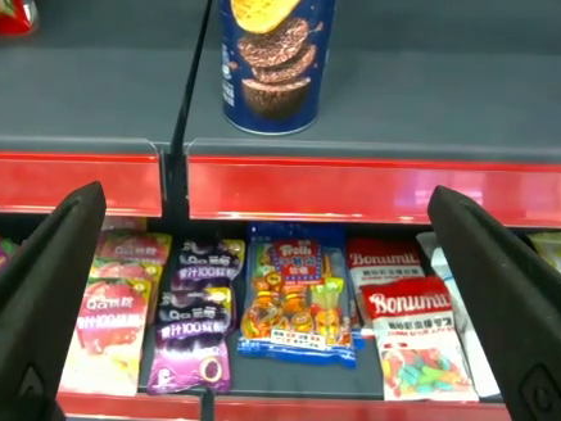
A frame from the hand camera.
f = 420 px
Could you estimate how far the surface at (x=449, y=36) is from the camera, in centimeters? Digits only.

40.3

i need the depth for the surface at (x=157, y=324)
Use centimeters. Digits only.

60.4

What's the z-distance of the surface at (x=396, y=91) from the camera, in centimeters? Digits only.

32.2

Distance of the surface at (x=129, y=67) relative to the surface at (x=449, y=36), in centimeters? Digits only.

28.7

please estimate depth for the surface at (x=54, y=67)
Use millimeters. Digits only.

326

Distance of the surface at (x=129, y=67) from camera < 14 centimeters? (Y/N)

N.

